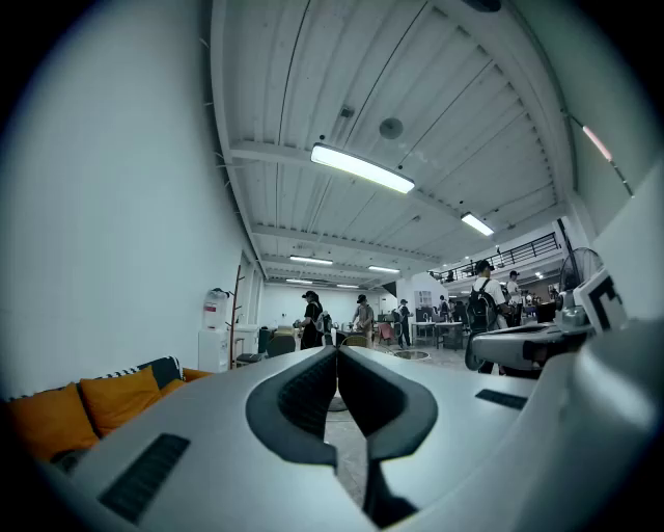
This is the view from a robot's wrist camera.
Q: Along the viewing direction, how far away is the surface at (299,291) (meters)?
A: 5.322
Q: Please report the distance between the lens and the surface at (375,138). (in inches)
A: 57.3
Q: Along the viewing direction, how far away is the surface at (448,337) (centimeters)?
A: 411.4
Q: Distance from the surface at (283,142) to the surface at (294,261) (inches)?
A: 142.9
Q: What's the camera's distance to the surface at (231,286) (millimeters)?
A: 2757
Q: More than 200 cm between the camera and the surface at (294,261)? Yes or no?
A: Yes
